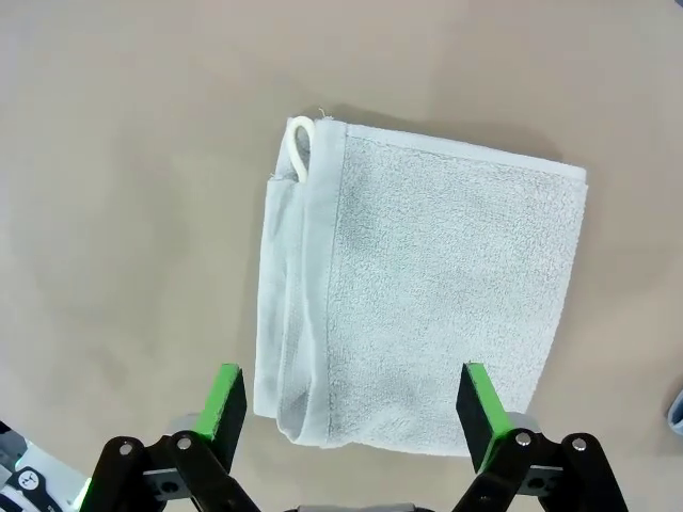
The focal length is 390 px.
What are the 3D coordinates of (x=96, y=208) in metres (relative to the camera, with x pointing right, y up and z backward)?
(-0.165, 0.037, -0.223)

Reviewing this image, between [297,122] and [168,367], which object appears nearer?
[297,122]

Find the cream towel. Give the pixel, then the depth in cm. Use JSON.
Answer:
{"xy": [427, 300], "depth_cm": 20.2}

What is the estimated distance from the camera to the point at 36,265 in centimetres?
24.1

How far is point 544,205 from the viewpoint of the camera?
0.18m

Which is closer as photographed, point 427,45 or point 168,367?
point 427,45

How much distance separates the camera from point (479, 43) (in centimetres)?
17.9

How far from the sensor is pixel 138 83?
19.7cm

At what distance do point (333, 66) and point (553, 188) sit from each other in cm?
13.2

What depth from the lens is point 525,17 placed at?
0.17 m

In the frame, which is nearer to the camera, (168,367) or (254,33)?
(254,33)

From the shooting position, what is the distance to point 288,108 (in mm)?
198

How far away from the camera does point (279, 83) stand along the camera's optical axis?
19.4 centimetres

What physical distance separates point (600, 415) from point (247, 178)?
0.32m

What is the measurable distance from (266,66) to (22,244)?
240 mm

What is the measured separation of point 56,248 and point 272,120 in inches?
7.55

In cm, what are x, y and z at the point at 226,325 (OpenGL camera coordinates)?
(-7.5, -4.1, -24.1)

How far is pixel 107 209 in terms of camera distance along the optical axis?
0.731 ft
